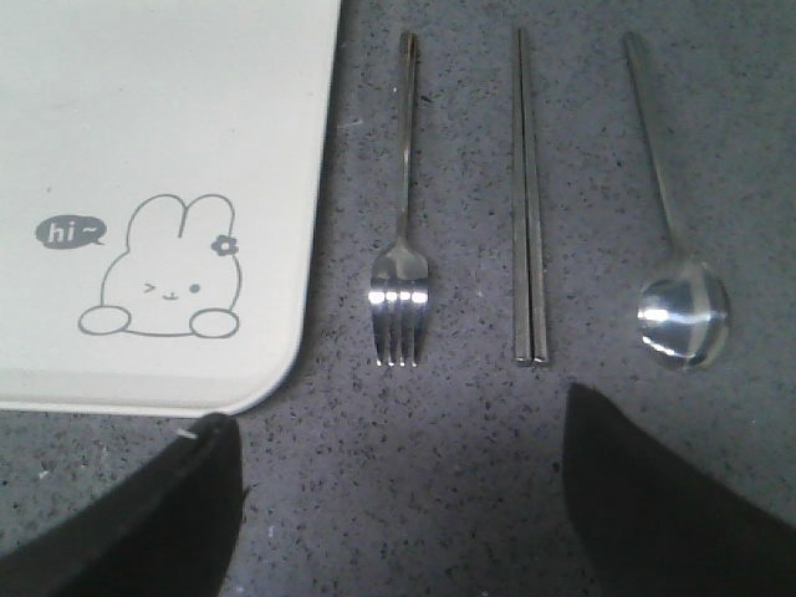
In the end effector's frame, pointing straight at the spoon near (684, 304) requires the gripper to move down.
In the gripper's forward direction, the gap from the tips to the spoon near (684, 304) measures 14.3 cm.
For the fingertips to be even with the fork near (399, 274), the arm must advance 15.2 cm.
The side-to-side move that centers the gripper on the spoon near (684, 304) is 11.8 cm to the right.
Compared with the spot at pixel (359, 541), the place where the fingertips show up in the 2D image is higher.
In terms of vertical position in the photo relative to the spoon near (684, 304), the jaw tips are further down.
